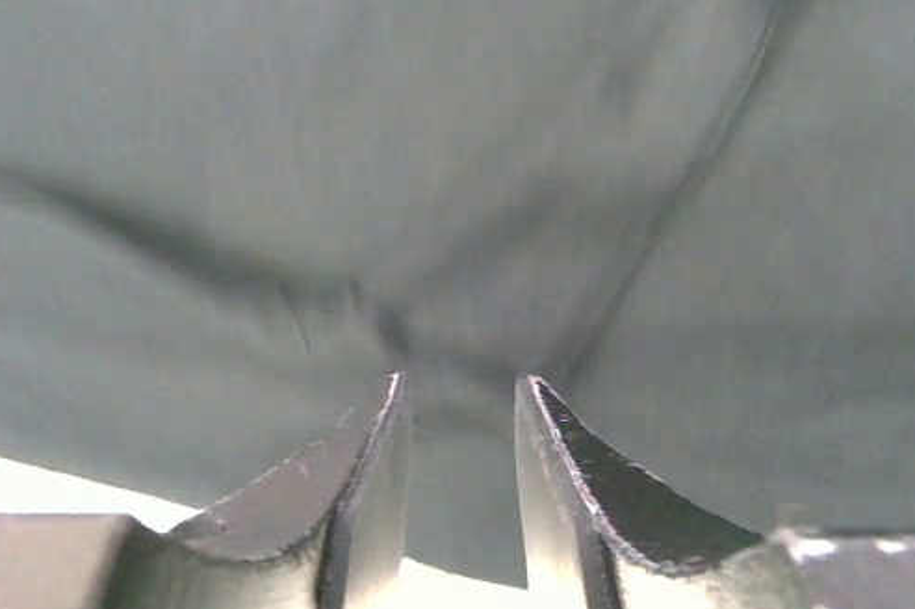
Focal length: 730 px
1. Determine the left-right offset of the black cloth seen at x=414, y=73 from the fingertips. Answer in a sentence.
The arm's lateral step to align the jaws with the black cloth seen at x=414, y=73 is 1.4 cm left.
2. Along the approach axis only, how far from the fingertips to the black cloth seen at x=414, y=73? Answer in a sentence.
Moving straight along its axis, the tool tip reaches the level of the black cloth seen at x=414, y=73 after 10.6 cm.
